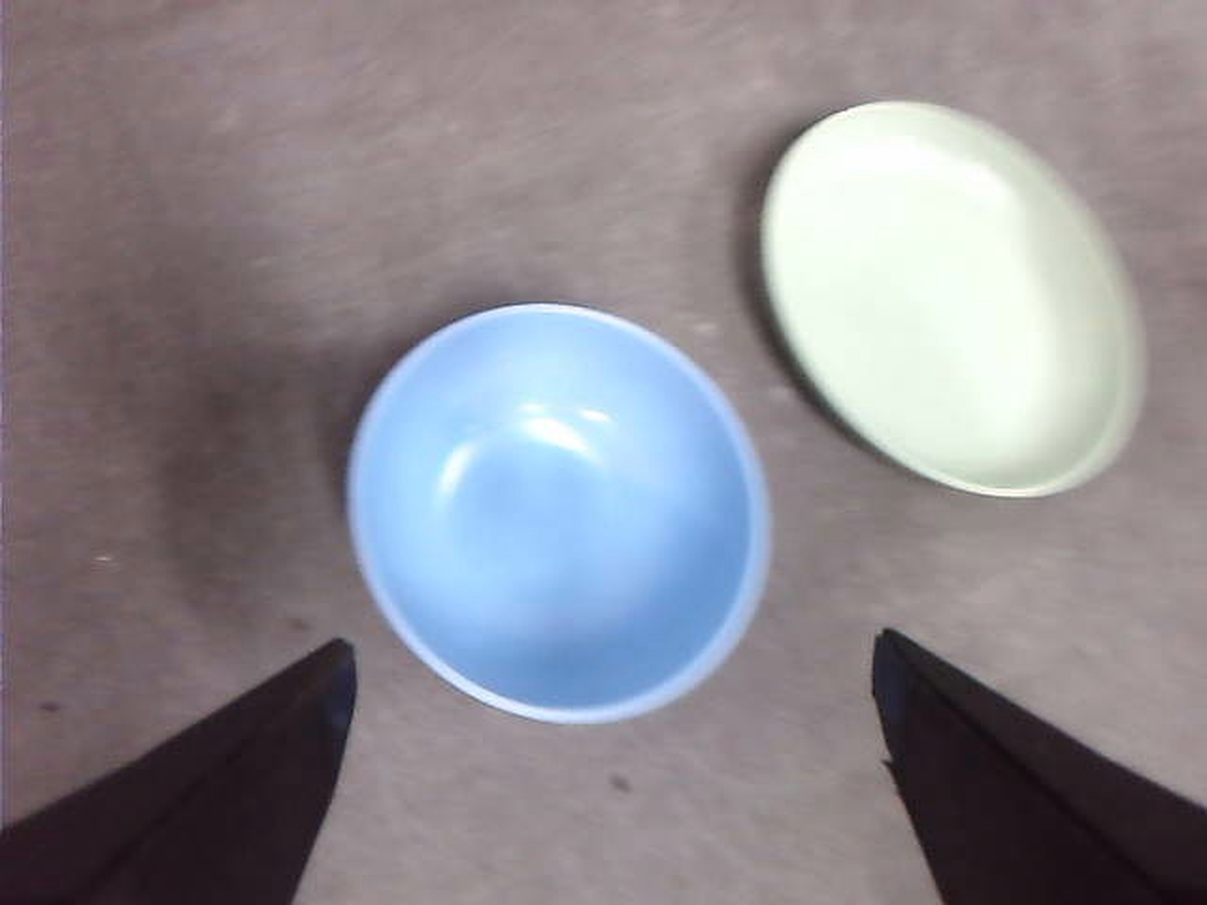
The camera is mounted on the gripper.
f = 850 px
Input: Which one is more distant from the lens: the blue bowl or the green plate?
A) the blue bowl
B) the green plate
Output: B) the green plate
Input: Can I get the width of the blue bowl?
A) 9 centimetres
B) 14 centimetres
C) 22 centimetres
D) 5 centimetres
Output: B) 14 centimetres
